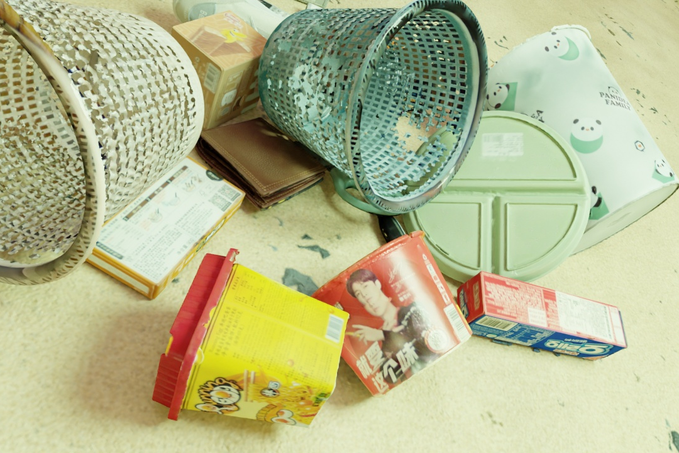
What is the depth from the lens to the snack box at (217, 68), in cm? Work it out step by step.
Edges: (204, 17), (237, 116)
Physical size parallel to the image plane ≈ 12.2 cm
Size in pixels = √((237 - 204)² + (116 - 17)²) = 104 px
Focal length ≈ 580 px
Depth = focal length · physical size / size in pixels = 580 · 12.2 / 104 = 68.0 cm
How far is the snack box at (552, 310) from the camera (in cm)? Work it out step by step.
Edges: (457, 297), (625, 339)
Physical size parallel to the image plane ≈ 20.4 cm
Size in pixels = √((625 - 457)² + (339 - 297)²) = 173 px
Depth = focal length · physical size / size in pixels = 580 · 20.4 / 173 = 68.4 cm
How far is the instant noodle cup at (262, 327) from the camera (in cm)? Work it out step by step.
Edges: (242, 265), (170, 419)
Physical size parallel to the image plane ≈ 13.6 cm
Size in pixels = √((242 - 170)² + (419 - 265)²) = 170 px
Depth = focal length · physical size / size in pixels = 580 · 13.6 / 170 = 46.4 cm
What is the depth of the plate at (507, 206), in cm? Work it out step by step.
Edges: (562, 138), (452, 279)
Physical size parallel to the image plane ≈ 21.7 cm
Size in pixels = √((562 - 452)² + (279 - 138)²) = 179 px
Depth = focal length · physical size / size in pixels = 580 · 21.7 / 179 = 70.3 cm
